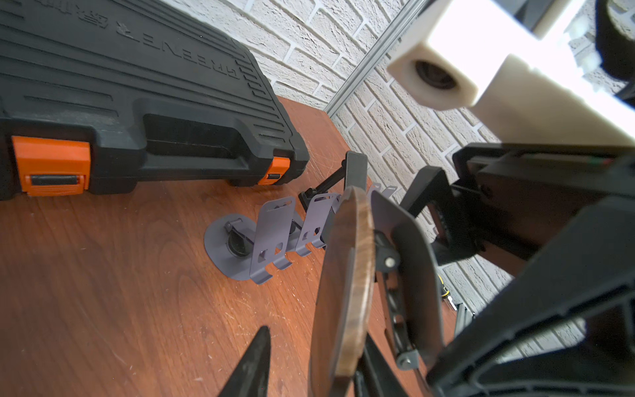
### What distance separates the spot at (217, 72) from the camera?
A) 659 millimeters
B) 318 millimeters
B

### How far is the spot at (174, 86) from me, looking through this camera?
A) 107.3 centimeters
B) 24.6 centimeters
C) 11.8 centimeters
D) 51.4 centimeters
B

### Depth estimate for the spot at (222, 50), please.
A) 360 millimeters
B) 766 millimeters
A

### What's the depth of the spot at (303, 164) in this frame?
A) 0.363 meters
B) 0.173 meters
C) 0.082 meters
A

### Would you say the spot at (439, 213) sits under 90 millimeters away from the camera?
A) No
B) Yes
A

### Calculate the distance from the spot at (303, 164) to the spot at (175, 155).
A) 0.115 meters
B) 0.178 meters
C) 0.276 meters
B

